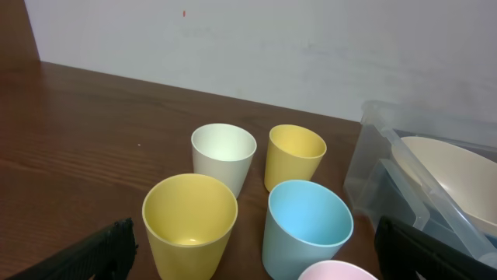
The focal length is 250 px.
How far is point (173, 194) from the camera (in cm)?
23.7
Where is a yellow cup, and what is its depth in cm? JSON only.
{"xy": [297, 146], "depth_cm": 36.5}
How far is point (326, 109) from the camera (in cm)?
61.5
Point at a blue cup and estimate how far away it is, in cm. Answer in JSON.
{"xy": [309, 222], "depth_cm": 27.0}
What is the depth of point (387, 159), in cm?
27.5
